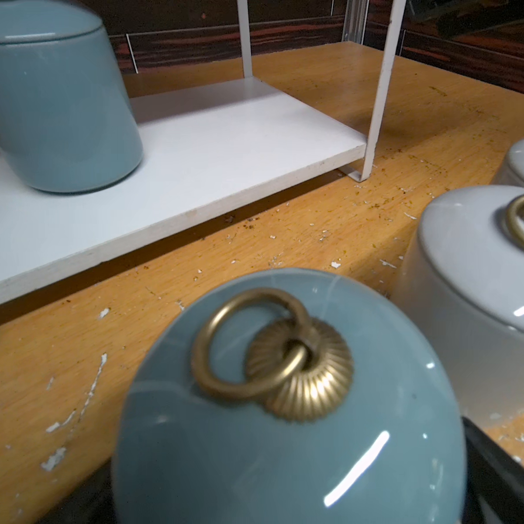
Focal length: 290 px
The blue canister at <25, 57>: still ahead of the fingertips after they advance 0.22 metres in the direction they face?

no

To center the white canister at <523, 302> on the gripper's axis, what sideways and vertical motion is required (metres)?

right 0.064 metres / up 0.040 metres

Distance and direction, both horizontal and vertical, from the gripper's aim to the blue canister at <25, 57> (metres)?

left 0.124 metres / up 0.106 metres

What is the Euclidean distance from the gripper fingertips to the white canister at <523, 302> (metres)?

0.076 metres

